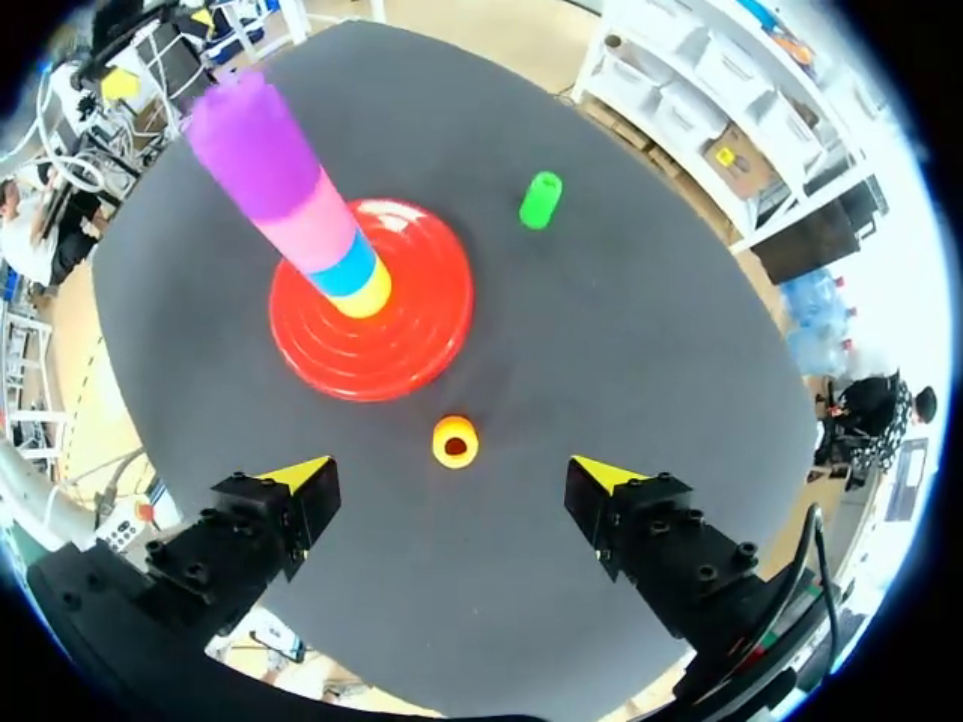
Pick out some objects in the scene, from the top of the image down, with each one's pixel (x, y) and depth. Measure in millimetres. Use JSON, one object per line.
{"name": "cardboard box", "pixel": [599, 112], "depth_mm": 1087}
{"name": "cardboard box", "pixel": [628, 131], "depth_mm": 1064}
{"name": "stacked colorful cup tower", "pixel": [307, 187], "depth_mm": 101}
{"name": "green cylinder", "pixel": [536, 211], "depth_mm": 246}
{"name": "red round plate", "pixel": [425, 322], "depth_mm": 229}
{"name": "orange ring", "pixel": [455, 444], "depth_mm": 198}

